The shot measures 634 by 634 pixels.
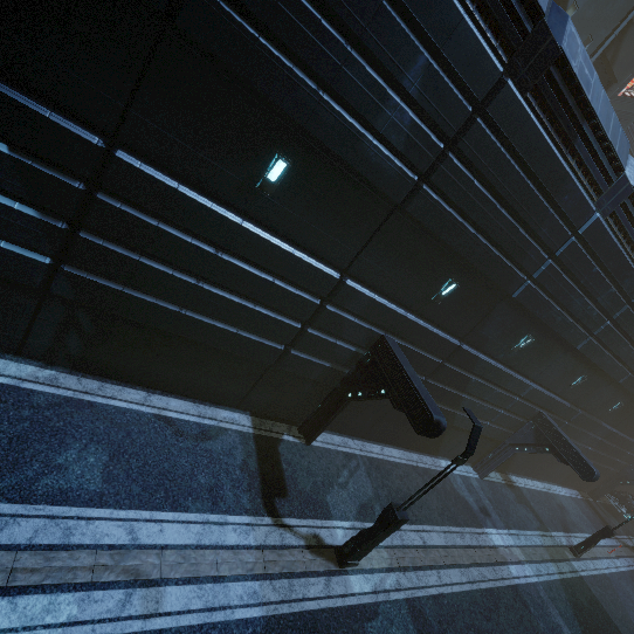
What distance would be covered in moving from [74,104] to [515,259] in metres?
11.8

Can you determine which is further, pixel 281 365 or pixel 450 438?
pixel 450 438

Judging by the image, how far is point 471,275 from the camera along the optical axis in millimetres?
11902

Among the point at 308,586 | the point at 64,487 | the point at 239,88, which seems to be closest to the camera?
the point at 239,88

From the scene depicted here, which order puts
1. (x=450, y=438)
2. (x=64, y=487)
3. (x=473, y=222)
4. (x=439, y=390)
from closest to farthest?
(x=64, y=487) < (x=473, y=222) < (x=439, y=390) < (x=450, y=438)

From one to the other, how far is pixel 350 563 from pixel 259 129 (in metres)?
11.3

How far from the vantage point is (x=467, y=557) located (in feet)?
45.9

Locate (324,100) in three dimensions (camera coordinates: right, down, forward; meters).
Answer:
(0.18, -4.39, 7.67)

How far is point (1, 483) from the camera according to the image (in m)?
7.44

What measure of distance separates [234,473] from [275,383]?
9.93ft

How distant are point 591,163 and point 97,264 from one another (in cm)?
1358

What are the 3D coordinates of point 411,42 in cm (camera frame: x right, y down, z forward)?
(189, -544, 743)

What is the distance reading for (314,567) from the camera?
986cm

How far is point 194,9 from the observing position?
252 inches

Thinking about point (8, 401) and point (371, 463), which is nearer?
point (8, 401)

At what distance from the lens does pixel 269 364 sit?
38.2 feet

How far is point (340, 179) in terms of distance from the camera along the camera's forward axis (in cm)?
895

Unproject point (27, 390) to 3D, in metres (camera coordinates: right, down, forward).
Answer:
(-6.75, 1.73, 9.14)

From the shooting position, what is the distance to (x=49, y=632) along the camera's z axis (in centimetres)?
625

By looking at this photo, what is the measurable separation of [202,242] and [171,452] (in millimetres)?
5565

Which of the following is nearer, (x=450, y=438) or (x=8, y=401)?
(x=8, y=401)

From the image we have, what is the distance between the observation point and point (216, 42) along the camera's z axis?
6731mm

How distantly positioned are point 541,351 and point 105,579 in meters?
16.4
